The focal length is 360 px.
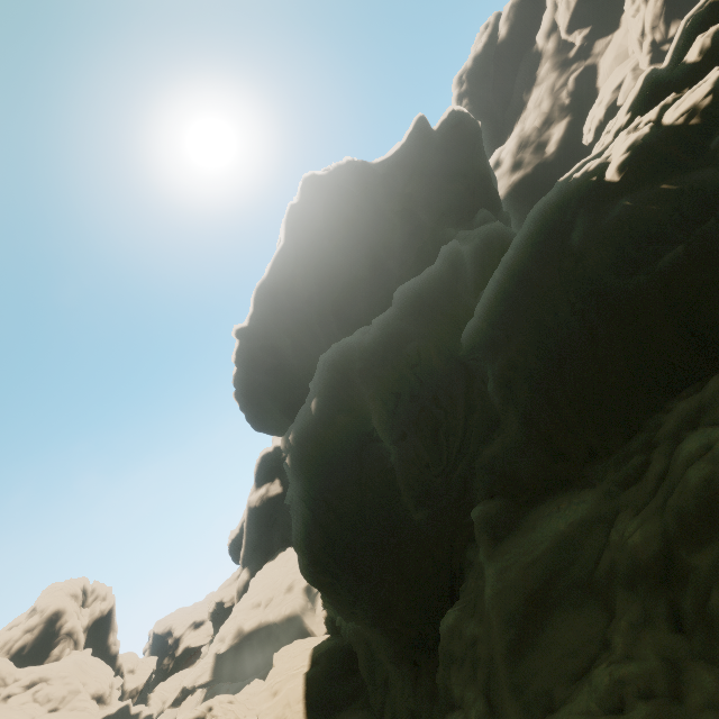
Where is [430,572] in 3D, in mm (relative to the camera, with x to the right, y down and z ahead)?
(4313, 12871, 21734)

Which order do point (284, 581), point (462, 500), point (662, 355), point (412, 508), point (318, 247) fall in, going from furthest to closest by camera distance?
1. point (284, 581)
2. point (318, 247)
3. point (462, 500)
4. point (412, 508)
5. point (662, 355)

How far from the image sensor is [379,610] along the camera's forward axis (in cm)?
2073

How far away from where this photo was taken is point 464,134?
44.7m

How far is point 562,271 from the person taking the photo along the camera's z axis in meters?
16.4

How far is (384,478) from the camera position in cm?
2206

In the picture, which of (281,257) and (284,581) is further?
(284,581)

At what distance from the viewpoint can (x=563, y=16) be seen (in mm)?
65312

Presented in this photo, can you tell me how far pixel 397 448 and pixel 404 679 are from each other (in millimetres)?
14987

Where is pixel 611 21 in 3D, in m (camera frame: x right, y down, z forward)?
(41.46, -55.49, 59.09)

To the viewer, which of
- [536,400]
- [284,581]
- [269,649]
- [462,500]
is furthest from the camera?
[284,581]

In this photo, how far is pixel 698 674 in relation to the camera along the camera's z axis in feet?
26.5

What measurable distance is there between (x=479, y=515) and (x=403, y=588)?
8.05 metres

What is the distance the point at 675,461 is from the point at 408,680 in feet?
66.1

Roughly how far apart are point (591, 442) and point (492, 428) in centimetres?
688

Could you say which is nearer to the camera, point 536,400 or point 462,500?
point 536,400

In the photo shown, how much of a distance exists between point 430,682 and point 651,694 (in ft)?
52.6

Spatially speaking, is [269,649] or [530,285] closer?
[530,285]

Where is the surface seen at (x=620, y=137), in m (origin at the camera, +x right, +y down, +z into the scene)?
(11.40, -9.68, 15.69)

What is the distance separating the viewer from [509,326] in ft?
59.5

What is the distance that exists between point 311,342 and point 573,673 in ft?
115

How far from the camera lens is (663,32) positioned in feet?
154

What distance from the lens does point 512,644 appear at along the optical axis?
11844 mm
